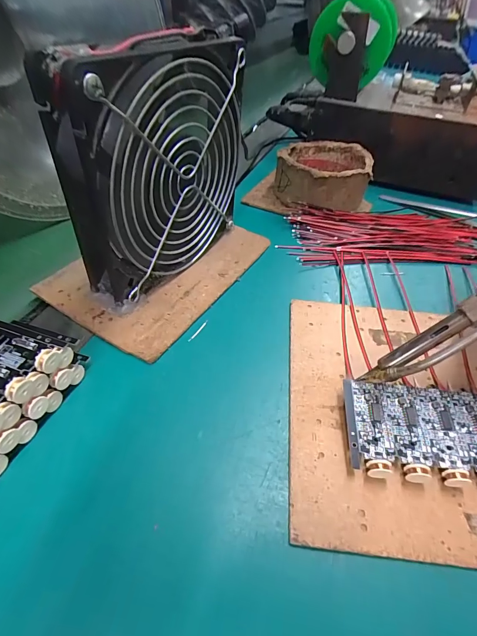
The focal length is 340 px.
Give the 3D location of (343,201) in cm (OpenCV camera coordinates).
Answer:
(8.9, -9.9, 28.7)

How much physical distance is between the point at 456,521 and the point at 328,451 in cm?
5.3

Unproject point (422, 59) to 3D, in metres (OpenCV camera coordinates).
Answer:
(0.465, -0.652, 0.853)

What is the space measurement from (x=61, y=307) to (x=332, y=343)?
0.528ft

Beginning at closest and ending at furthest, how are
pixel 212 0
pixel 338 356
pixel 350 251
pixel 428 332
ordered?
pixel 428 332
pixel 338 356
pixel 350 251
pixel 212 0

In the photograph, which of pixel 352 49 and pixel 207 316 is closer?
pixel 207 316

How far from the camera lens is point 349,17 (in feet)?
0.92

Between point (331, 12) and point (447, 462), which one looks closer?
point (447, 462)

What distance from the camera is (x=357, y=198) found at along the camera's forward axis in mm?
291

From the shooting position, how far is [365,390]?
163 mm

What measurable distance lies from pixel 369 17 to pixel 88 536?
1.317ft

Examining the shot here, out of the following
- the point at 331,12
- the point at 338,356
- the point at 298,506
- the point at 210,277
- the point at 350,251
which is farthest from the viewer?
the point at 331,12

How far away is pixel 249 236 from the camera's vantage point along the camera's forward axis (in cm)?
26.9

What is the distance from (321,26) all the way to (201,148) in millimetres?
221

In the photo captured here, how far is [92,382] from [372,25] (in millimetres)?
351

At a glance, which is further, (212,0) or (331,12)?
(212,0)

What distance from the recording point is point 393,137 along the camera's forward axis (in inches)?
12.43

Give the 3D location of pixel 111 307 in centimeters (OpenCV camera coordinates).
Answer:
(-7.6, -0.6, 20.1)

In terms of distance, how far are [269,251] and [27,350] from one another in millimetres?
174

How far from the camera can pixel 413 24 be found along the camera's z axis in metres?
1.18

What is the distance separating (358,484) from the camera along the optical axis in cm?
14.1

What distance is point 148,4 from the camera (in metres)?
0.22

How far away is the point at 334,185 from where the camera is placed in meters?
0.28
